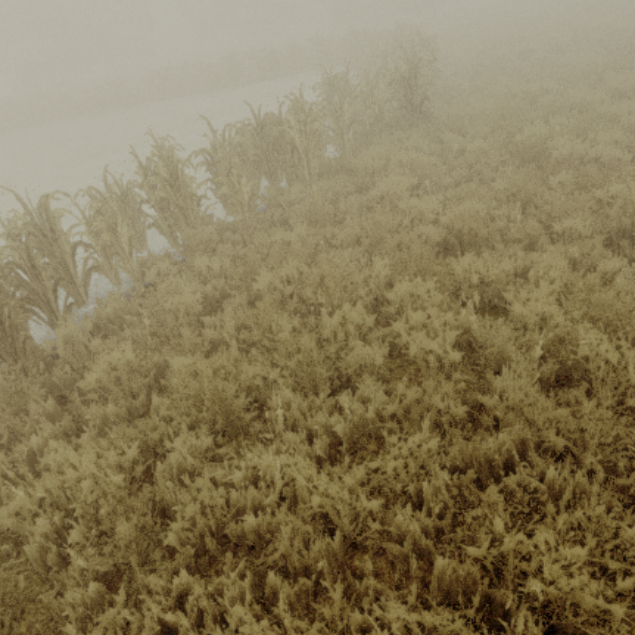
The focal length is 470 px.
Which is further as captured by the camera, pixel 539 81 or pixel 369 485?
pixel 539 81

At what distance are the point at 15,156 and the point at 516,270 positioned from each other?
2308 centimetres

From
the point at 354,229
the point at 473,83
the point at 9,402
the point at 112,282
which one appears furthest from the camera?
the point at 473,83

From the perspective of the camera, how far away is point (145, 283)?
7.43m

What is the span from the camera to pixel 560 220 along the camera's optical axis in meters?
6.50

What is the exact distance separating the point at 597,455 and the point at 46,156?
2267 centimetres

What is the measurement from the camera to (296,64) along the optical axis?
84.7 feet

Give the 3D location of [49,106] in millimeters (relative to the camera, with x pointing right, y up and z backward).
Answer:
(-16188, 12671, -25872)

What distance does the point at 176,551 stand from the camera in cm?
351

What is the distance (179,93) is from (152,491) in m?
28.0

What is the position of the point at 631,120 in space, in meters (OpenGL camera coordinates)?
(5.75, 3.68, -8.81)

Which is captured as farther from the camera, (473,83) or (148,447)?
(473,83)

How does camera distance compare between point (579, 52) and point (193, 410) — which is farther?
point (579, 52)

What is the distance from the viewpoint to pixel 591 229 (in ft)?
19.3

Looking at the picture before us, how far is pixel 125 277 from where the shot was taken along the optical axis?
784cm

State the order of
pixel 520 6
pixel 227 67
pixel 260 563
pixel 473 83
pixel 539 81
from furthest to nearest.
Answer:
pixel 520 6 → pixel 227 67 → pixel 473 83 → pixel 539 81 → pixel 260 563

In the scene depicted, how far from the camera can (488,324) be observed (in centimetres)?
493

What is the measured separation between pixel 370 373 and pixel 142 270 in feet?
14.9

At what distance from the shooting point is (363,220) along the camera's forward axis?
7303 mm

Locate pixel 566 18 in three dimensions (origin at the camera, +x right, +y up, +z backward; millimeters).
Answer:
(12536, 15177, -23266)

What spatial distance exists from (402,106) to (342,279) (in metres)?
6.69

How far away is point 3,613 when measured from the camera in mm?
3268
